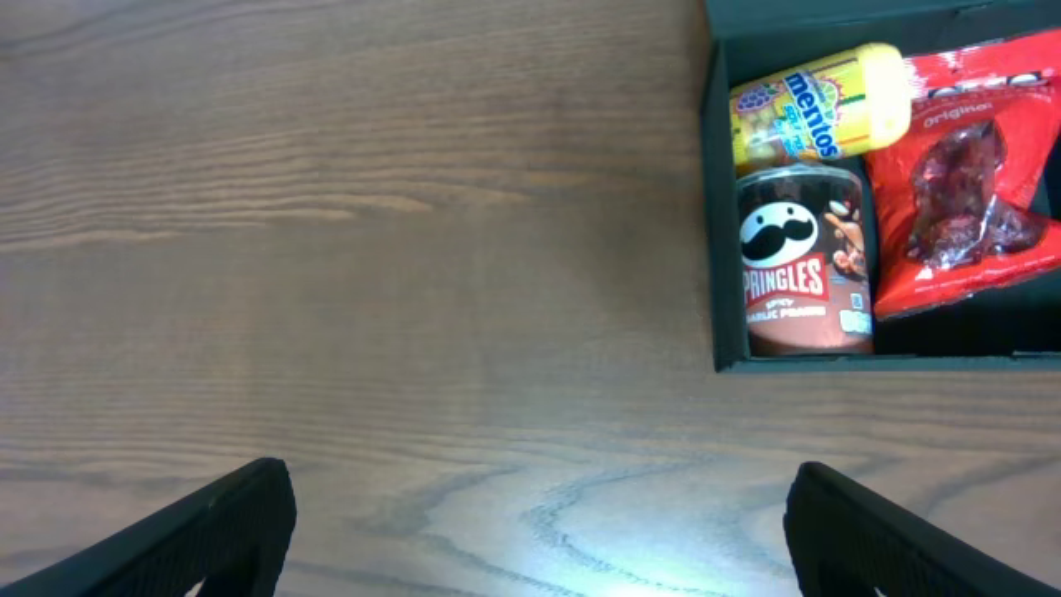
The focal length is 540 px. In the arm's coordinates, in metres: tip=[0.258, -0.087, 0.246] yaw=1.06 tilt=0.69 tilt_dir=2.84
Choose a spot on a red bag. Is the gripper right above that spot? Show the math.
Red bag: pixel (967, 246)
Going straight down, the gripper lands at: (600, 436)
Gap right in the image ≈ 0.196 m
Gap up in the image ≈ 0.102 m
Image right, in the arm's axes = (cos(yaw), sin(yaw)) = (cos(1.06), sin(1.06)) = (0.489, 0.872)
Image up, in the arm's axes = (-sin(yaw), cos(yaw)) = (-0.872, 0.489)
Move = gap right · image right + gap up · image up = 0.196 · (0.489, 0.872) + 0.102 · (-0.872, 0.489) = (0.007, 0.221) m
Goal = tip + move = (0.258, -0.087) + (0.007, 0.221) = (0.265, 0.134) m
Distance to move = √(0.007² + 0.221²) = 0.221 m
Lined up (within 0.02 m)? 0.221 ≥ 0.02, so no
